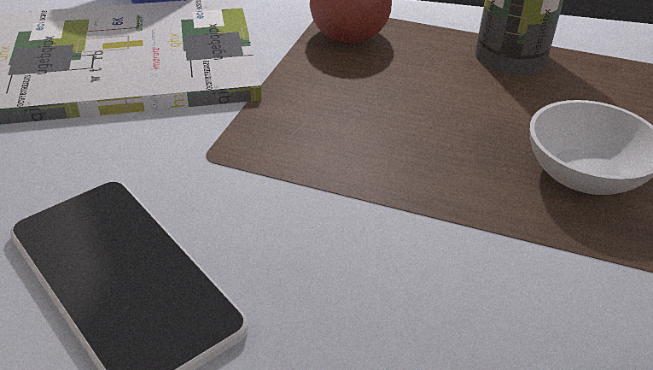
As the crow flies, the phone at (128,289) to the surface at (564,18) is 487 mm.
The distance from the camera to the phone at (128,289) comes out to 367 mm.
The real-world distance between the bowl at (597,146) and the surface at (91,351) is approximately 358 mm.
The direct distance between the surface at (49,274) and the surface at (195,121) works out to 172 mm.
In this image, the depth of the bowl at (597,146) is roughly 478 mm.
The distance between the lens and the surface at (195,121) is 503 mm.
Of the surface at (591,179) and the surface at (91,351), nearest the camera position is the surface at (91,351).
